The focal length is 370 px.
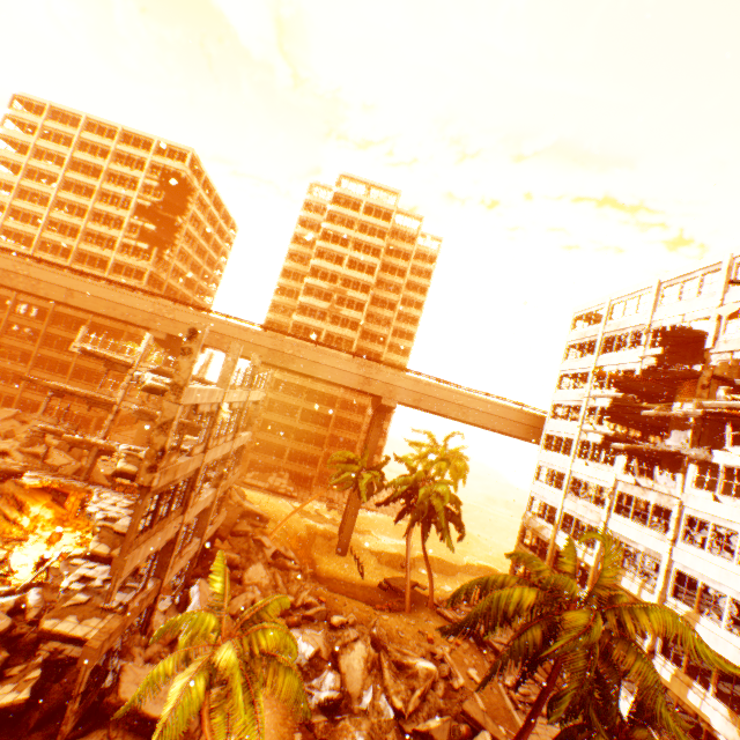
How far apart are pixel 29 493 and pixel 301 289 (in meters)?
43.4

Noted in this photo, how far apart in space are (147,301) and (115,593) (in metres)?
30.4

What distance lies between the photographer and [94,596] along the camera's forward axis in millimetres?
14977

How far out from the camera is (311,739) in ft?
53.6

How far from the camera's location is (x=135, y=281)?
5097cm

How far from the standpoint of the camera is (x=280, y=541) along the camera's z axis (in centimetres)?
3375

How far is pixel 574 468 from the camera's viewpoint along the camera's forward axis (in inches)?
1194

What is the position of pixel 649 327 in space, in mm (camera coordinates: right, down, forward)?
(20282, -3065, 26875)

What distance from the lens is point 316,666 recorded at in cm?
1927

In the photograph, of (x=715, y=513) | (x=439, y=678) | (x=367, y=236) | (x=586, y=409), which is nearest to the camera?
(x=715, y=513)

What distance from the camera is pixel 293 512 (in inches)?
1303

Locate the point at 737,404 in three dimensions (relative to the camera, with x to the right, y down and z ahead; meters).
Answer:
(19.46, 1.81, 19.61)

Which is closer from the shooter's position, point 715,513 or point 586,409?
point 715,513

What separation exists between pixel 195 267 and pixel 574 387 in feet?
217

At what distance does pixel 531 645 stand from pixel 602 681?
3.65 metres

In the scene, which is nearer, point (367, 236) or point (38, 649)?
point (38, 649)

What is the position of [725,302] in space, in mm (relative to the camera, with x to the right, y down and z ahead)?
(20915, -3979, 21766)

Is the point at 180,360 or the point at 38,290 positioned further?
the point at 38,290

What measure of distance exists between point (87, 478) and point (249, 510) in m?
12.4

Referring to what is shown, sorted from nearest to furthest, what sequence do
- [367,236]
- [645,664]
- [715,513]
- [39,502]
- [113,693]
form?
[645,664], [113,693], [715,513], [39,502], [367,236]

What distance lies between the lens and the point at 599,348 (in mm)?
31750

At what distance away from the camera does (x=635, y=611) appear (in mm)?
12016

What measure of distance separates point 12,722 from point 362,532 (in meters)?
35.5
